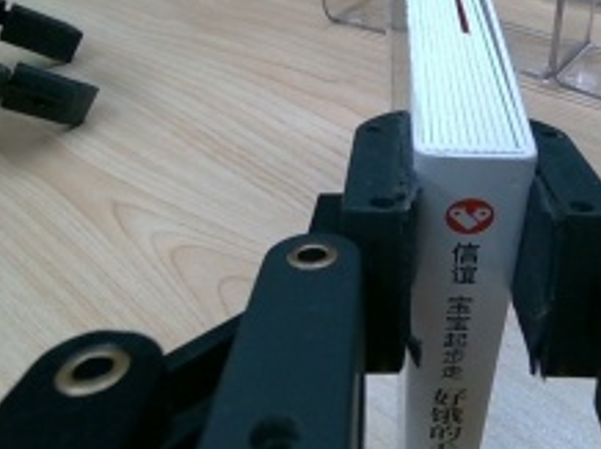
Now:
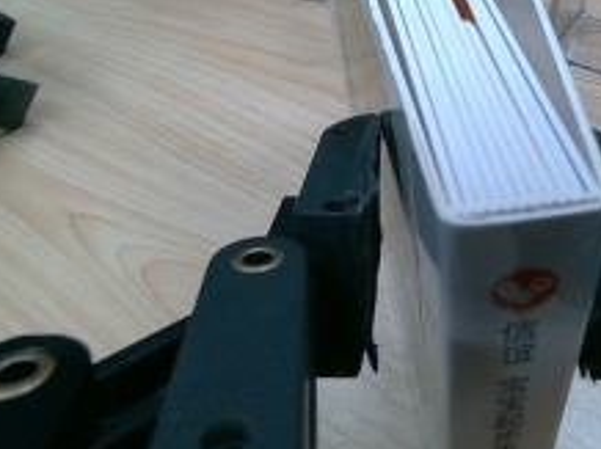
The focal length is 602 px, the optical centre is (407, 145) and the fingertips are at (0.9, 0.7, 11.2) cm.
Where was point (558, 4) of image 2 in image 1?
[559, 32]
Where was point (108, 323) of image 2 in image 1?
[139, 295]
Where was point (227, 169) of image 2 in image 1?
[251, 170]
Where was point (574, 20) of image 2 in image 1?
[579, 49]
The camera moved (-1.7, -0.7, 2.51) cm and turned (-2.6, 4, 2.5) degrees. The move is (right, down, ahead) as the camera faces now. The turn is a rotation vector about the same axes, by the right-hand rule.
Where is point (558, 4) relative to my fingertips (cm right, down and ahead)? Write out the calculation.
In image 1: (559, 32)
Lens distortion: small
Corrected for the turn = (559, 32) rotated by (2.6, -4, -2.5) degrees = (511, 0)
Disparity in x = 511 - 558 = -47 px
Pixels from centre = 511 - 407 = 104 px
Depth = (focal length * move right - pixels from centre * move ahead) / disparity = (602 * (-1.7) - 104 * 2.51) / (-47) = (-1023.4 - 261.04) / (-47) = -1284.44 / (-47) = 27.3 cm
Right of the camera = (x - centre x) * depth / focal length = (558 - 407) * 27.3 / 602 = 6.8 cm
Down from the camera = (y - centre y) * depth / focal length = (4 - 145) * 27.3 / 602 = -6.4 cm
From the fingertips = (right, down, depth) - fingertips = (6.8, -6.4, 27.3) - (0.9, 0.7, 11.2) = (5.9, -7.1, 16.1) cm
Between the fingers? no
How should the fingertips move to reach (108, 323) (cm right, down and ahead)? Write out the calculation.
In image 1: (139, 295)
Lens distortion: small
Corrected for the turn = (139, 295) rotated by (2.6, -4, -2.5) degrees = (97, 284)
Disparity in y = 284 - 323 = -39 px
Pixels from centre = 284 - 145 = 139 px
Depth = (focal length * move down - pixels from centre * move ahead) / disparity = (602 * (-0.7) - 139 * 2.51) / (-39) = (-421.4 - 348.89) / (-39) = -770.29 / (-39) = 19.8 cm
Right of the camera = (x - centre x) * depth / focal length = (108 - 407) * 19.8 / 602 = -9.8 cm
Down from the camera = (y - centre y) * depth / focal length = (323 - 145) * 19.8 / 602 = 5.9 cm
From the fingertips = (right, down, depth) - fingertips = (-9.8, 5.9, 19.8) - (0.9, 0.7, 11.2) = (-10.7, 5.2, 8.6) cm
Between the fingers? no
